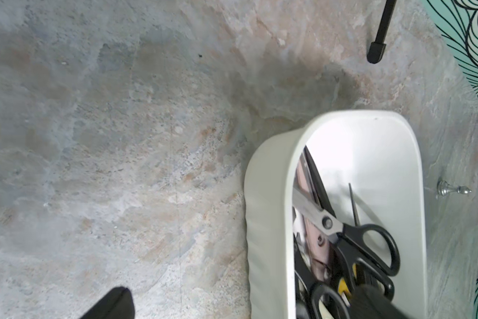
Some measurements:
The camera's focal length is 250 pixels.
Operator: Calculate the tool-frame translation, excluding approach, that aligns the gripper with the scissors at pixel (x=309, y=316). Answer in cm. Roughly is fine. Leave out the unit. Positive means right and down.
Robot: 5, 9
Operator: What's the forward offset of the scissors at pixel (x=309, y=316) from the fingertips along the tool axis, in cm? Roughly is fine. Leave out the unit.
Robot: 5
